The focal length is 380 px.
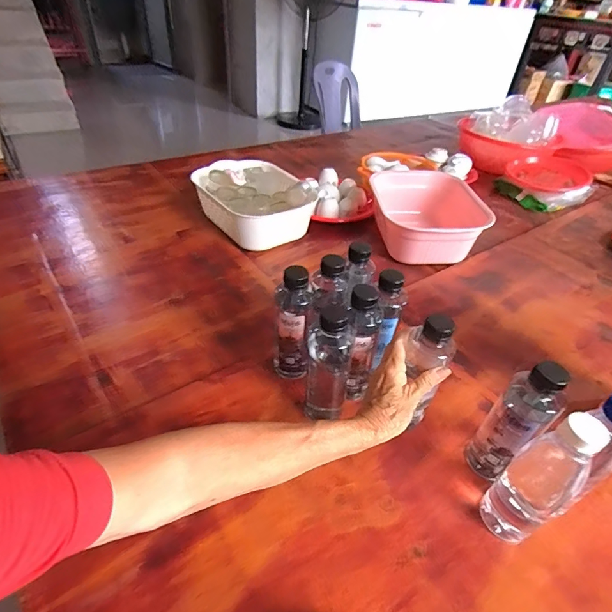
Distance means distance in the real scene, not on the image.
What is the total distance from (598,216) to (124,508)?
1.316 meters

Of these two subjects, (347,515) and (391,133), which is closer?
(347,515)

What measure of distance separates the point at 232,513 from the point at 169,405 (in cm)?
17.9

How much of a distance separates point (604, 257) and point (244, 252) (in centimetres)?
85.6

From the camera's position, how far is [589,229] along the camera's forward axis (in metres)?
1.023

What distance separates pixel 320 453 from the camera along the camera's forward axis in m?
0.370

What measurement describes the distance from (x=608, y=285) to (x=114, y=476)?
0.973 metres

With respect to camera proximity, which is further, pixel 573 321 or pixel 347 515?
pixel 573 321

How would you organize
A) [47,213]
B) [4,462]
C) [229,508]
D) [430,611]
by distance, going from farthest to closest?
[47,213] > [229,508] > [430,611] > [4,462]

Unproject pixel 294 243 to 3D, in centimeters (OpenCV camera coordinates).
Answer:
(-2.7, -14.4, 89.2)

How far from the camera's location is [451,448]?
1.638ft

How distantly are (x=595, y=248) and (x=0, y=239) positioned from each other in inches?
54.29

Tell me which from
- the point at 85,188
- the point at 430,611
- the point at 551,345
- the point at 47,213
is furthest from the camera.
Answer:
the point at 85,188

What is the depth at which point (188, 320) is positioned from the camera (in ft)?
2.202

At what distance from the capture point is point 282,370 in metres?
0.574

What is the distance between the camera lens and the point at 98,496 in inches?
9.59

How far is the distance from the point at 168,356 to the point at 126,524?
1.203 ft

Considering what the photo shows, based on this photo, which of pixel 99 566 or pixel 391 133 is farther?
pixel 391 133

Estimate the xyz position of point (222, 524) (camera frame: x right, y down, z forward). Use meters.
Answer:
(-0.090, 0.236, 0.412)

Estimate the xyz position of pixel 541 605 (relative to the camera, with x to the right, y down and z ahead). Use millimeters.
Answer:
(232, 295, 372)

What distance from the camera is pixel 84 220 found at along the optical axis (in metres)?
0.915

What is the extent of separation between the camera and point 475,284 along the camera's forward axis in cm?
78.6

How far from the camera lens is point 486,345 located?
0.653 m
